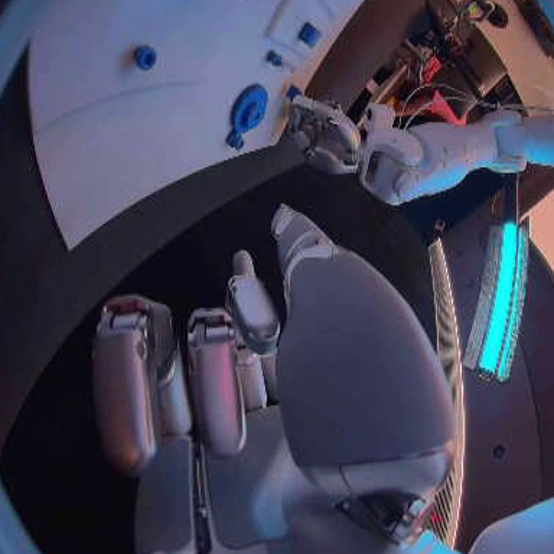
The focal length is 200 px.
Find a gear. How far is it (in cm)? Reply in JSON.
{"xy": [247, 107], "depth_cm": 20.9}
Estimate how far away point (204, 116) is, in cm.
17.6
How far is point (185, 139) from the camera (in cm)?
17.8
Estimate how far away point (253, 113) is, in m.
0.219
